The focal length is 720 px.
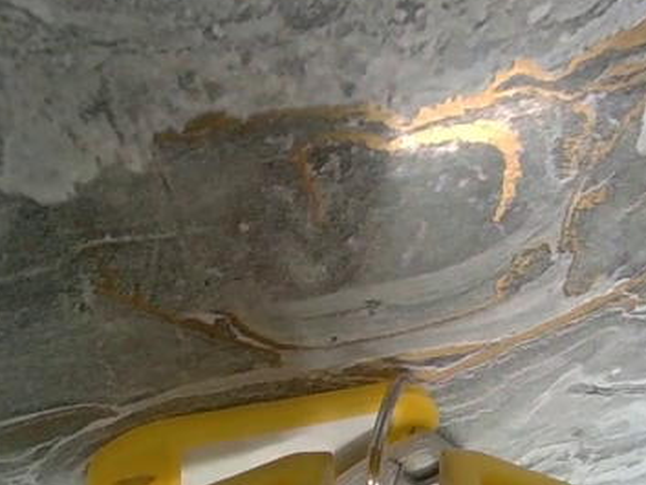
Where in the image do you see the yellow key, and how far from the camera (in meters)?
(240, 445), 0.098 meters

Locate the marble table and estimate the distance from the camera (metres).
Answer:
[328, 59], 0.072 metres

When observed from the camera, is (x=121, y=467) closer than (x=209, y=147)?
No

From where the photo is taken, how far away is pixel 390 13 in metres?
0.07

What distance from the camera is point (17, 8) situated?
62 millimetres

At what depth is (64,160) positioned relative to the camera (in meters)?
0.07

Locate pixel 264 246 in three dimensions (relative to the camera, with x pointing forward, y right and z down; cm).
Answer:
(8.3, -0.7, 0.0)

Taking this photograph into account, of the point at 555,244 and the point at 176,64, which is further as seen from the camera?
the point at 555,244

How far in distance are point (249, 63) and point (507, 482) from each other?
5.3 cm

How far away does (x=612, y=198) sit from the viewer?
9.5cm

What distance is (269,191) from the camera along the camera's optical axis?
79 millimetres

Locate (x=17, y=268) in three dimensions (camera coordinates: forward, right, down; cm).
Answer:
(7.6, -3.1, 0.3)

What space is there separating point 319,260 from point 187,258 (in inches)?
0.61

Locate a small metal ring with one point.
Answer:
(372, 445)

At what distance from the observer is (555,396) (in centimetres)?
11.8

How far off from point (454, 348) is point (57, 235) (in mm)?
56

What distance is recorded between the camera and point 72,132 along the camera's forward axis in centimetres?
6.9

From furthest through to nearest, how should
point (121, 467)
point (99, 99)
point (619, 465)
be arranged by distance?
point (619, 465) > point (121, 467) > point (99, 99)

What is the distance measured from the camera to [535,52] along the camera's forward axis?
79 millimetres

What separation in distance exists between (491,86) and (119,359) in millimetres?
53
